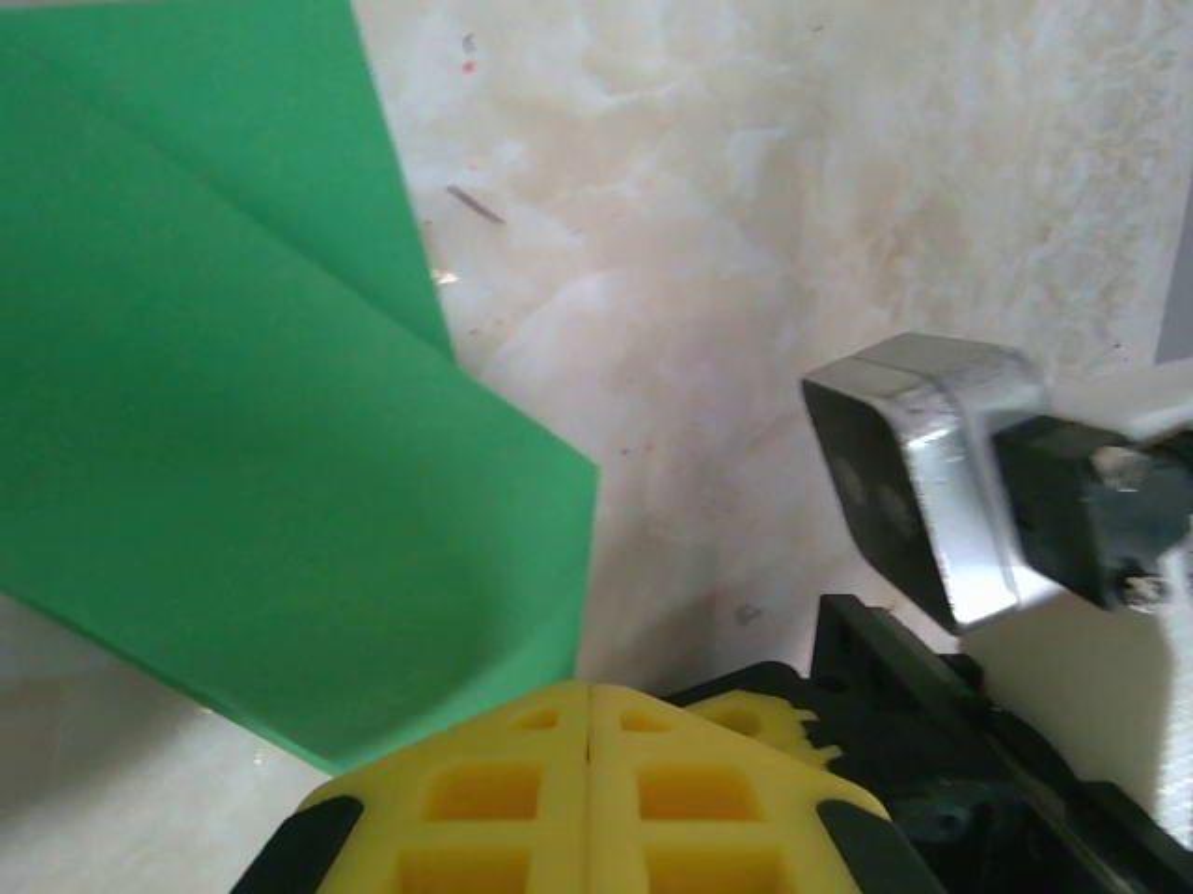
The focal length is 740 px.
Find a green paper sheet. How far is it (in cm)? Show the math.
Location: (263, 494)
Edges: (84, 633), (340, 283)
Span in the image = √((340 − 84)² + (633 − 283)²) = 434 px
Real span ≈ 4.9 cm
Depth = focal length × real span / span in the image = 740 × 4.9 / 434 = 8.4 cm
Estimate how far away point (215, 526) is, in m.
0.085
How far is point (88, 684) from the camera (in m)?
0.083
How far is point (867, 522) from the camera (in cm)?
12.7
